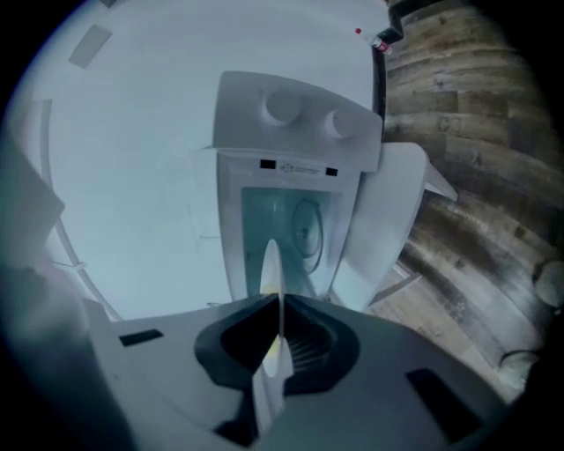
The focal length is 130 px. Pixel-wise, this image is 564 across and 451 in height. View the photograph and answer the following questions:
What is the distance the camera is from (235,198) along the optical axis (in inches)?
6.56

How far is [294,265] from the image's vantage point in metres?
0.420

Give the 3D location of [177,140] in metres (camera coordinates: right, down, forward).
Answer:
(-0.375, -0.302, 0.354)

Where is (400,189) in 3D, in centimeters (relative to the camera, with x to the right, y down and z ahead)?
(18.3, -5.4, 16.3)

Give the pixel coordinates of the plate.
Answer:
(272, 264)

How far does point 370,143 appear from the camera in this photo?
0.526 ft

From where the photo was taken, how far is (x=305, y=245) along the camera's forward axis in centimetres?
38.3

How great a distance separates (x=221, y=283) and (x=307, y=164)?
0.733m

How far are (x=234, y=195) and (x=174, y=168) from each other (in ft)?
1.455

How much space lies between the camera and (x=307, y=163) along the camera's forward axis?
0.555 feet

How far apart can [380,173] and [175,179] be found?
61.7cm

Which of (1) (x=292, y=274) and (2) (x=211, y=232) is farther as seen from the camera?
(2) (x=211, y=232)

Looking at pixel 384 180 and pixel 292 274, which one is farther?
pixel 292 274

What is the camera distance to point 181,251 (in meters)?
0.533

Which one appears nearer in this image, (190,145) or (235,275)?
(235,275)

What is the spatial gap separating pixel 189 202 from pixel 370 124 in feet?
1.923

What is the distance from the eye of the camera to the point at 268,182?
0.563 ft

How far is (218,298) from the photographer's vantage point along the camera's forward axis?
2.311 ft
